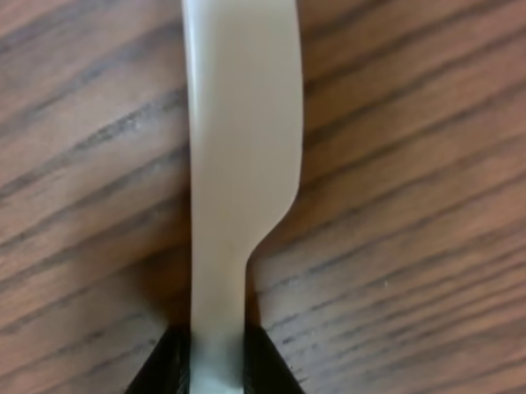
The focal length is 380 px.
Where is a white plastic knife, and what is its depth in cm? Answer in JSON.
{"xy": [240, 161], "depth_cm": 7.7}
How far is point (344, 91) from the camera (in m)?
0.074
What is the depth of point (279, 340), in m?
0.095
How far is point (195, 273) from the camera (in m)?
0.085
